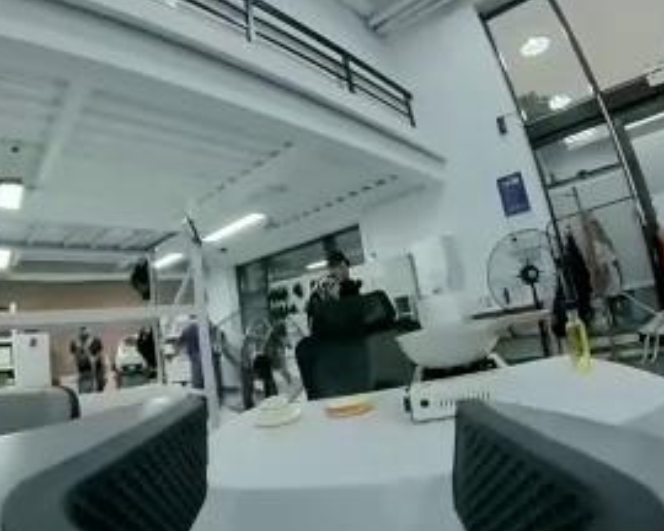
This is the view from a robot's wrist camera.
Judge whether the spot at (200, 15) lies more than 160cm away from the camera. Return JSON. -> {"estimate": true}
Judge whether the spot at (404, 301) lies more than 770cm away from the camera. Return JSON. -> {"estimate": false}
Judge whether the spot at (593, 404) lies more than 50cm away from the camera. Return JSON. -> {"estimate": true}
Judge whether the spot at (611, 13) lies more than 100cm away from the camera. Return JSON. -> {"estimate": true}
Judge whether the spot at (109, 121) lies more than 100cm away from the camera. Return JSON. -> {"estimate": true}
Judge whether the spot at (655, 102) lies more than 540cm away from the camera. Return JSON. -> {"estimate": false}
